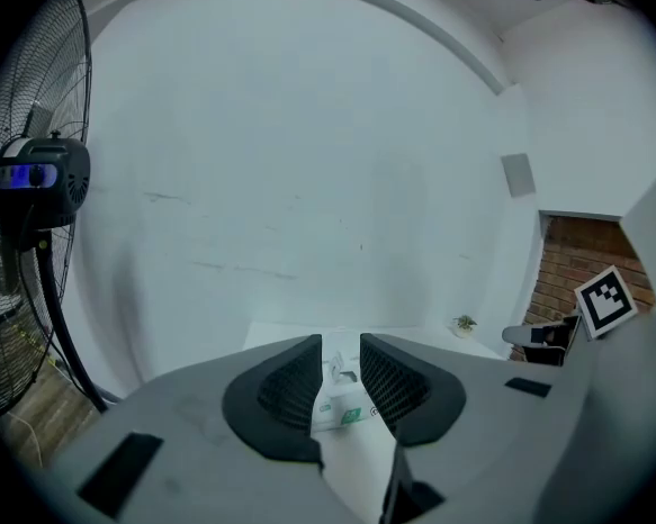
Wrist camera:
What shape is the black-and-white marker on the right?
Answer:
It is a square, tilted at an angle.
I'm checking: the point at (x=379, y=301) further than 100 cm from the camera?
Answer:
No
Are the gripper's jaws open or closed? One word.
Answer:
Open
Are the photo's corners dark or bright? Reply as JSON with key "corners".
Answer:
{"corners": "dark"}
